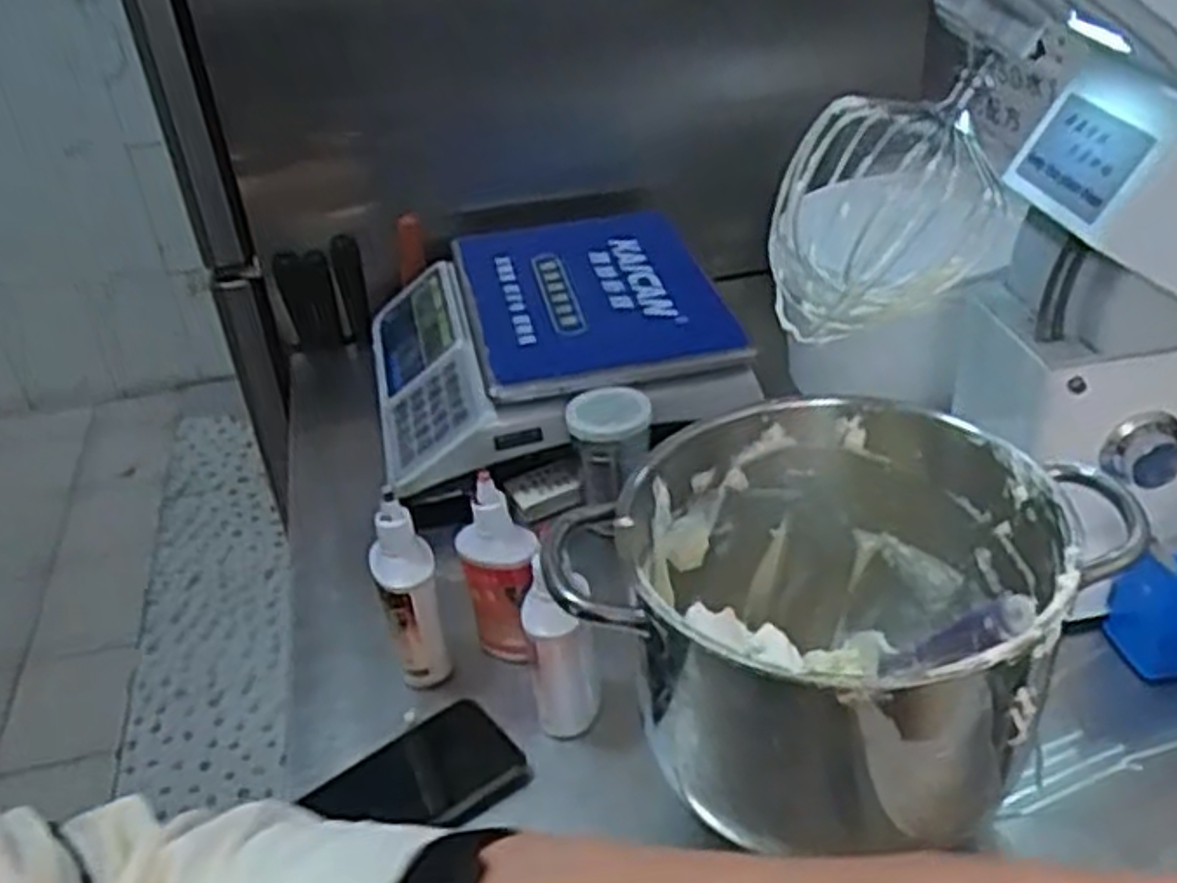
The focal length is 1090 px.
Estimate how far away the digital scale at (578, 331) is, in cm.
101.3
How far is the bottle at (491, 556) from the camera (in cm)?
76.4
